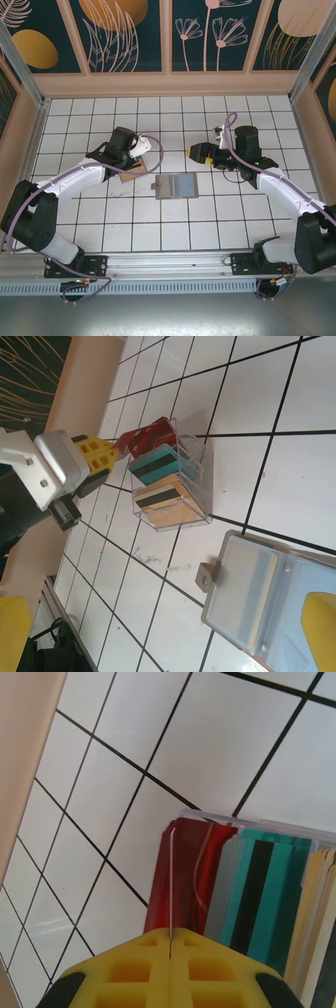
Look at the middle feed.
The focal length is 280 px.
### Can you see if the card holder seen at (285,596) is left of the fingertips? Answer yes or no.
No.

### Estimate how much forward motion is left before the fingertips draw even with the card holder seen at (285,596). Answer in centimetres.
10.6 cm.

